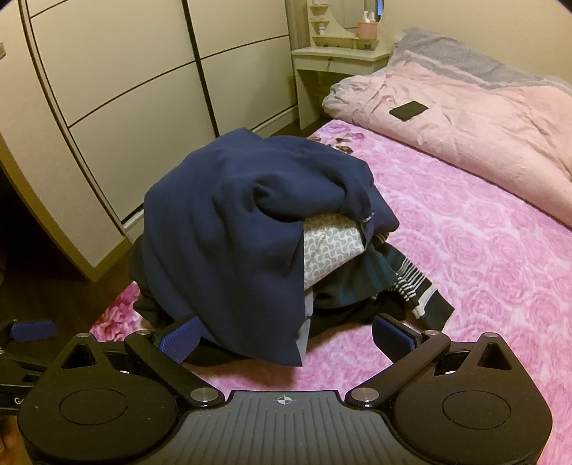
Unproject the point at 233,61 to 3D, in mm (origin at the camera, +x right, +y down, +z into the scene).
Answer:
(-349, -1177, 1605)

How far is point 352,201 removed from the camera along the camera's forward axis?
35.9cm

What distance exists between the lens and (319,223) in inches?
14.14

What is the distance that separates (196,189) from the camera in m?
0.372

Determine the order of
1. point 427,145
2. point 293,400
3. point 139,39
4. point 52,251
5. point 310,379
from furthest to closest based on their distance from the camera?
point 52,251 > point 139,39 > point 427,145 > point 310,379 > point 293,400

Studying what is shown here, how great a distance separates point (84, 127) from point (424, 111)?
1.570 metres

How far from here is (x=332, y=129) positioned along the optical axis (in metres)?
1.034

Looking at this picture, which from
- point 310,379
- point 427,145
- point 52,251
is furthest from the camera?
point 52,251

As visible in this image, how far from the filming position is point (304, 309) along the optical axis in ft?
1.189

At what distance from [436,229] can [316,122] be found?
179.7 centimetres

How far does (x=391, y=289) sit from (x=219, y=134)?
5.375 feet

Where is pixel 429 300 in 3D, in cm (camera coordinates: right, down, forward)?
(31.0, 14.1, 52.1)

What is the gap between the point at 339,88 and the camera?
1.078 metres

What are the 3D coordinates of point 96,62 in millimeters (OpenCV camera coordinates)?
(-941, -886, 940)

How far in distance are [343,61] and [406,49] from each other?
45.0 cm

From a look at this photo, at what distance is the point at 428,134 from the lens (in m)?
0.851

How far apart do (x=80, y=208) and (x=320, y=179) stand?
1.405 m

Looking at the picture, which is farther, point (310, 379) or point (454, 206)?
point (454, 206)

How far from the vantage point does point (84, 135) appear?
107.5 cm

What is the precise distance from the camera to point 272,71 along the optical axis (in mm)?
1879

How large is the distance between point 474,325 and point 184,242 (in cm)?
59.8

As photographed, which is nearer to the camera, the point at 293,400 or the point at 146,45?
the point at 293,400

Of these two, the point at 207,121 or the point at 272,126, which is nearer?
the point at 207,121
